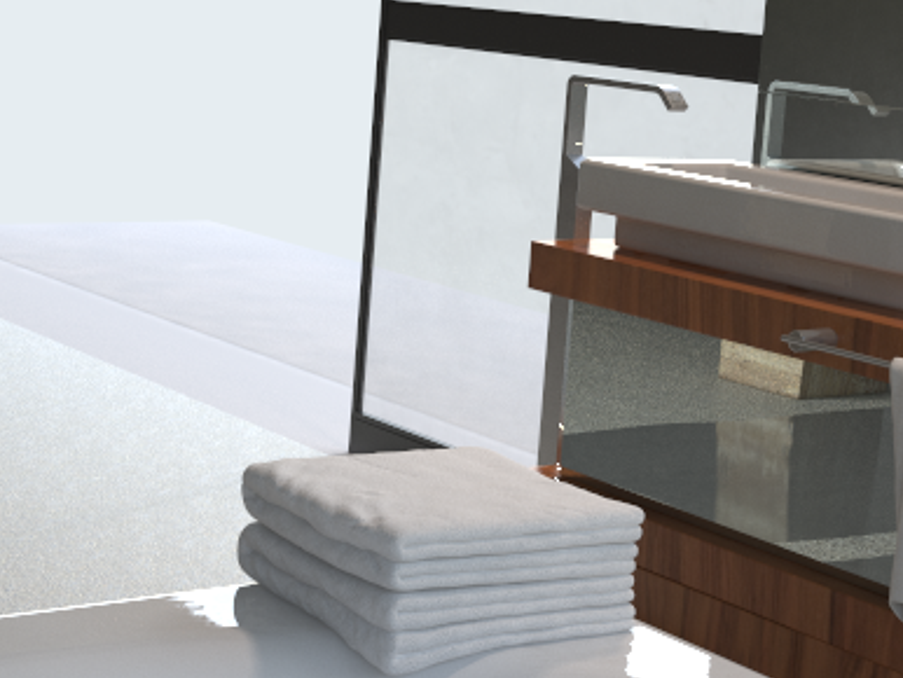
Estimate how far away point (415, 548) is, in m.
2.098
